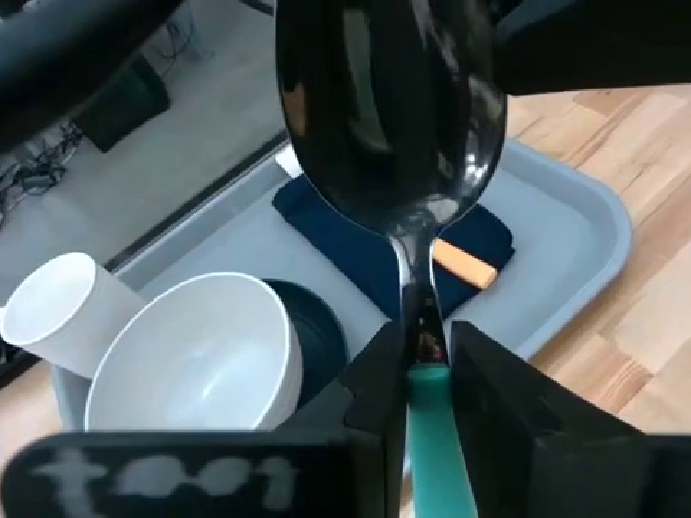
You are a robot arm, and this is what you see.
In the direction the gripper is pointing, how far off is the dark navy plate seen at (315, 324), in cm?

22.2 cm

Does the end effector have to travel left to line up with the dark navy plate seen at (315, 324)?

yes

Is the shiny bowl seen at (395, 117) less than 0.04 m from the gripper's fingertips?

no

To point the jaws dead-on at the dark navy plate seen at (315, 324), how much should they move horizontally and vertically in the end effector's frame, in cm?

left: 6.8 cm / down: 10.9 cm

